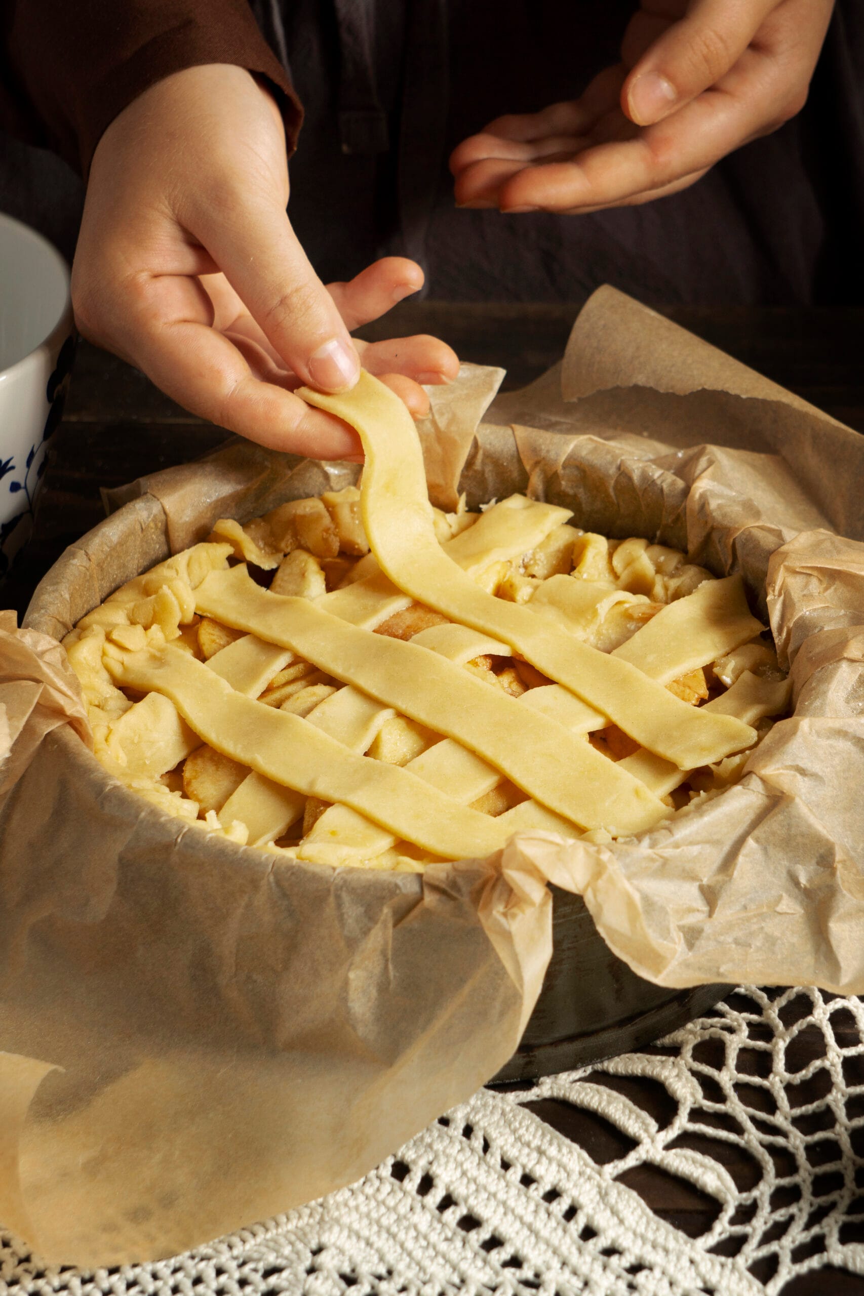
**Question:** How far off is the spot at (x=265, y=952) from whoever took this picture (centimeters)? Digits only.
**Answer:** 47

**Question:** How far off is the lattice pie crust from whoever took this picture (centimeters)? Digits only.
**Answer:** 56

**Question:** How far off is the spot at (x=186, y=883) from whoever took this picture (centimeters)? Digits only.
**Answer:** 48

